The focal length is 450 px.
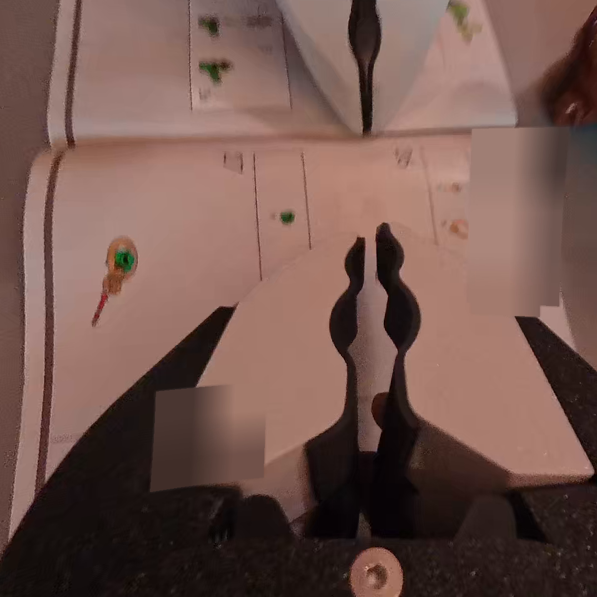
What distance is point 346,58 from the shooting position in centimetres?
14.7

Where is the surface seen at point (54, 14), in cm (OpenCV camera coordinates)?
(-9.2, -11.2, 18.8)

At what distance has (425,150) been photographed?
0.543 ft

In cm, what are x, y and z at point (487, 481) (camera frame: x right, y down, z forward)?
(2.8, 2.6, 6.2)

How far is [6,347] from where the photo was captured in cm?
15.5

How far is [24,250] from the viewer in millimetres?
159

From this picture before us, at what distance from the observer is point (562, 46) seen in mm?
181

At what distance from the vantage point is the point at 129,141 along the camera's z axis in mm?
172

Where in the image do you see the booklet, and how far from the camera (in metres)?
(169, 197), 0.163 metres

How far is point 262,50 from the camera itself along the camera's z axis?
18.1 centimetres

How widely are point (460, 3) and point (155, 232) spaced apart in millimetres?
168

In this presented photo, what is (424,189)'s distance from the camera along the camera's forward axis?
161 millimetres
